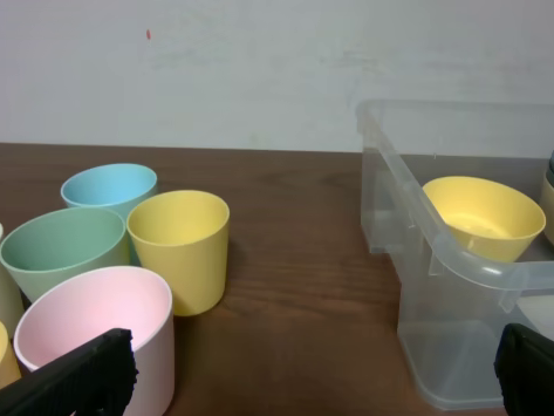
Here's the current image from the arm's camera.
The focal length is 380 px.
When the yellow cup @ x=177, y=223 is moved to the container @ x=471, y=293, does it go right or left in the photo?
Answer: right
The container @ x=471, y=293 is fixed. To meet it, should the yellow cup @ x=177, y=223 go farther from the camera or closer to the camera? Reply with one of those two words.
Answer: closer
Is the yellow cup @ x=177, y=223 too wide to fit in the gripper, which opens to 3 cm?
Answer: Yes
